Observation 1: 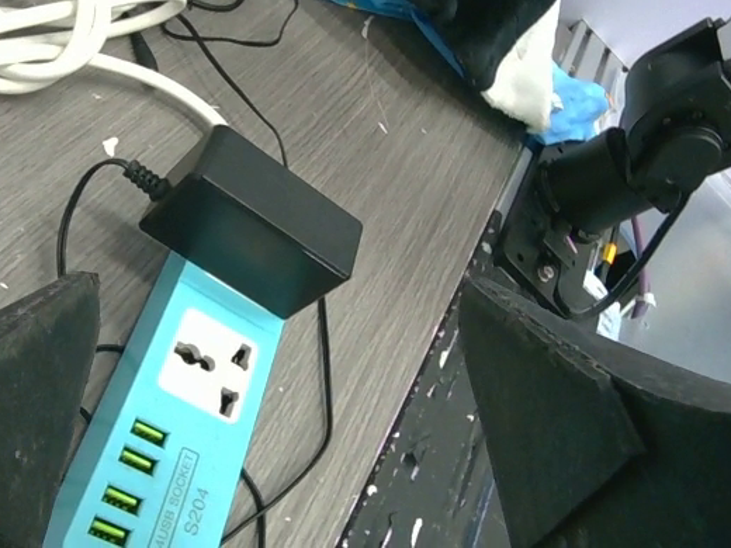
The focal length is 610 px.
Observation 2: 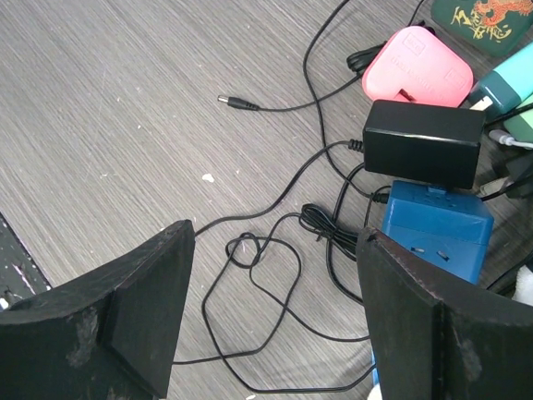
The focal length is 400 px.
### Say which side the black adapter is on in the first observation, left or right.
left

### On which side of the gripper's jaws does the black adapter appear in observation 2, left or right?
right

